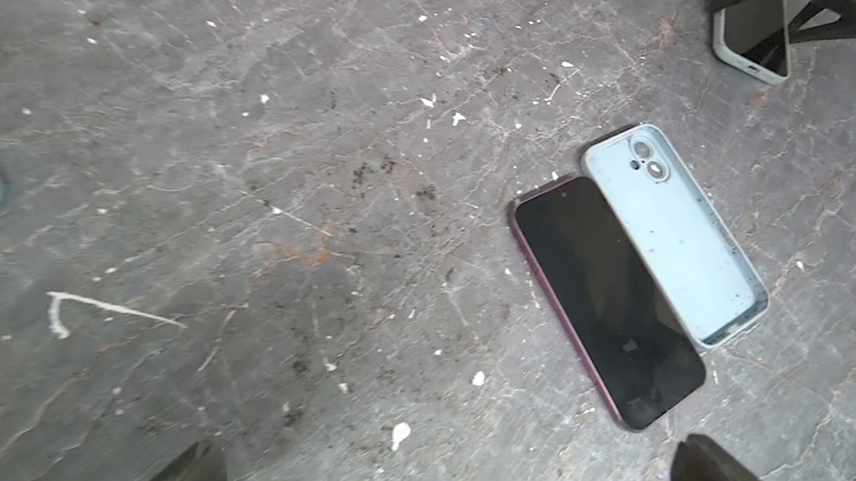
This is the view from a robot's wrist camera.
1. Looking at this frame, should the TCP go left to align with the phone case @ (x=697, y=263)? Return a boolean.
False
2. What's the distance from my viewpoint to the phone case @ (x=697, y=263)? Tell me briefly.
Estimated at 32.8 cm.
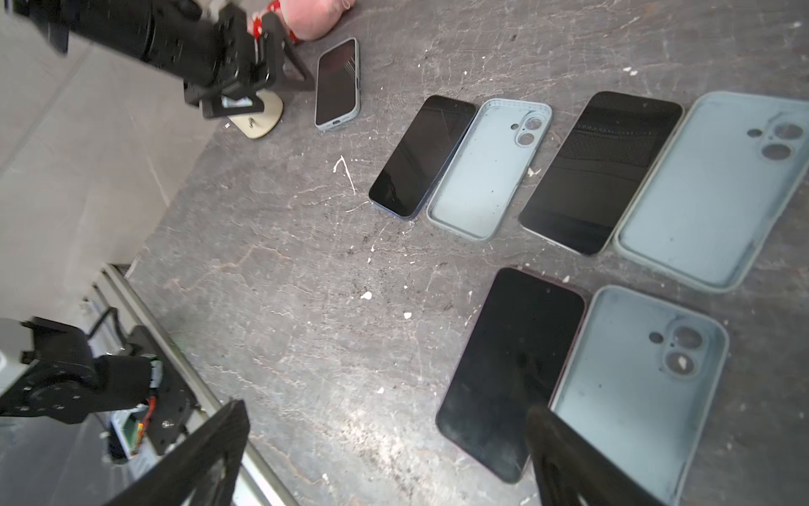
3. Looking at this frame, should the TCP go left to align with the phone @ (x=579, y=201)? Return a boolean.
False
4. What's the distance from my viewpoint to the phone @ (x=579, y=201)? Tell me briefly.
Estimated at 24.8 cm.
